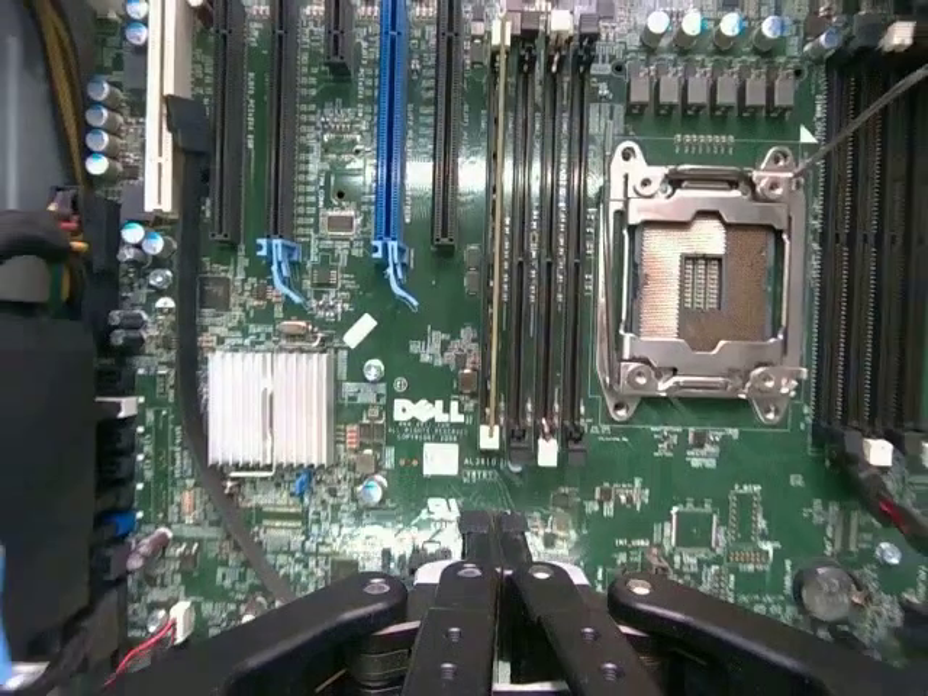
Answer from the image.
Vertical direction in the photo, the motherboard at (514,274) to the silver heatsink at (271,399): down.
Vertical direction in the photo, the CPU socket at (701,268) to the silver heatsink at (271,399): down.
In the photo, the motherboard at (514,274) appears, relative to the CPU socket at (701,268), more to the left.
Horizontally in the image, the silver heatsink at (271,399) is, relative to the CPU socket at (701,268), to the left.
